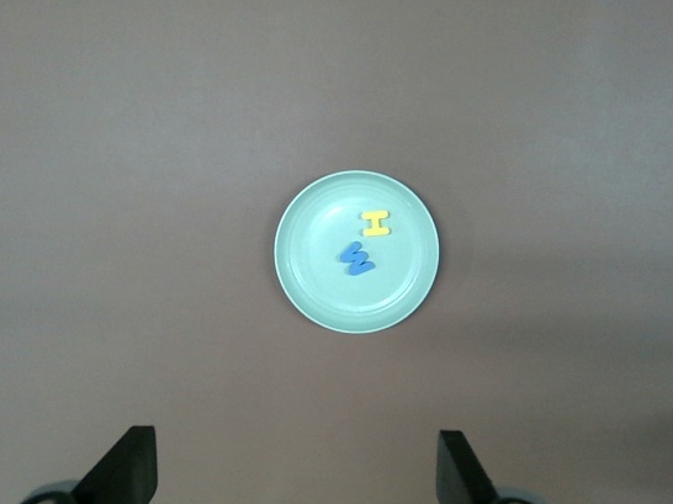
The spot at pixel (x=438, y=102) or the spot at pixel (x=79, y=460): which one is nearer the camera?

the spot at pixel (x=438, y=102)

Determine whether the spot at pixel (x=530, y=40) is located at a distance greater than 0.3 metres from the camera. Yes or no?

yes

How far is the spot at pixel (x=305, y=351) to the mint green plate seen at (x=312, y=287)? Answer in metres. A rough figure will do.

0.09 metres

What depth does the camera see the spot at pixel (x=480, y=314) at? Answer in metres. A rough figure will do.

0.61 metres

Depth estimate for the mint green plate seen at (x=312, y=287), please. Answer in metres. A rough figure will do.

0.61 metres

Can you tell how far the spot at pixel (x=625, y=376) is from the camera? Answer in metres. A rough figure will do.

0.60 metres

Give me the range from the camera to the spot at pixel (x=305, y=351). Answer in metres. A rough figure will do.

0.63 metres

Checking: how far is the spot at pixel (x=650, y=500) from my camera right now? Answer in metres. A rough figure will do.

0.62 metres

